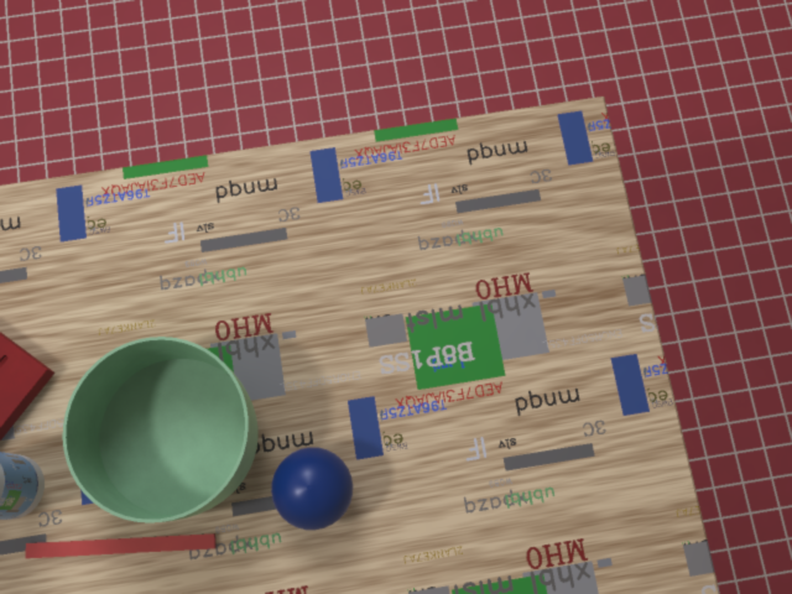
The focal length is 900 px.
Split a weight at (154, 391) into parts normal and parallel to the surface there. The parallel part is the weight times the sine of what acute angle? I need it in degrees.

~0 degrees

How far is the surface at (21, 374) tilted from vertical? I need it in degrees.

~90 degrees

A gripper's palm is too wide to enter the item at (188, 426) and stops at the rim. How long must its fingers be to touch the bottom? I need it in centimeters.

~7.5 cm

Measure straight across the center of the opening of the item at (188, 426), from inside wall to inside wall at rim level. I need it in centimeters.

~13.8 cm

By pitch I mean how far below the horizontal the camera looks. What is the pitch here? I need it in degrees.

~77 degrees

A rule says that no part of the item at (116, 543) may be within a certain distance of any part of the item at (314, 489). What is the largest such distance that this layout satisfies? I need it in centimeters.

~6.2 cm

